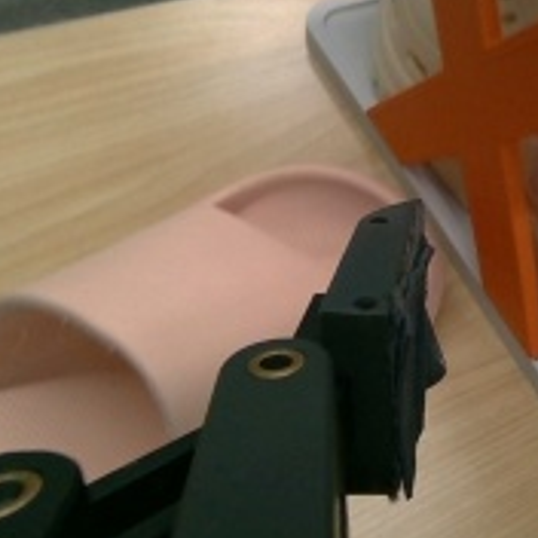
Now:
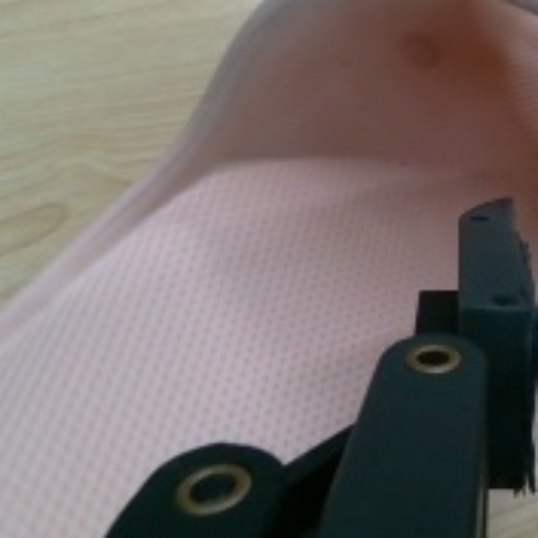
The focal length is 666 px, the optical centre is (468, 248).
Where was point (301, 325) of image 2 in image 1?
hidden
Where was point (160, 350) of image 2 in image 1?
out of view
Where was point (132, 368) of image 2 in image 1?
out of view
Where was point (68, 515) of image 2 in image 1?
out of view
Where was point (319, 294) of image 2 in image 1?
hidden
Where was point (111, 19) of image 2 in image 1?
out of view
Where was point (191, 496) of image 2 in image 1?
on the gripper
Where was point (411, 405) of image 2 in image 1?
on the gripper
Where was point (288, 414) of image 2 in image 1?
out of view
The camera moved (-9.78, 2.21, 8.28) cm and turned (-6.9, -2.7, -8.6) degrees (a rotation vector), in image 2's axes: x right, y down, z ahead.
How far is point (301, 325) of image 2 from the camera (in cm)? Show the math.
In image 1: hidden, so can't triangulate
Depth by eye ≈ 13.0 cm
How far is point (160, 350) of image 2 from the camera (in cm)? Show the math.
In image 1: out of view, so can't triangulate
Depth by eye ≈ 11.7 cm
